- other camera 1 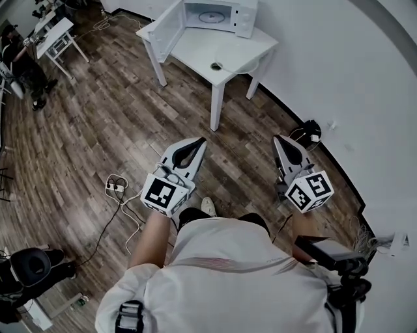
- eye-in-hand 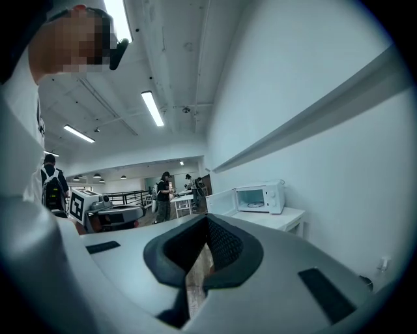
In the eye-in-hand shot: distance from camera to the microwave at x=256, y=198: 1.1 meters
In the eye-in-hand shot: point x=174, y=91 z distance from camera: 2.0 meters
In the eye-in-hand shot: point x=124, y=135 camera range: 3.2 meters
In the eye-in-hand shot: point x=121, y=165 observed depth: 3.1 meters
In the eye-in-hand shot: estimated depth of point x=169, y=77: 1.6 meters
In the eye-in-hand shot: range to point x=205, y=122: 3.3 meters
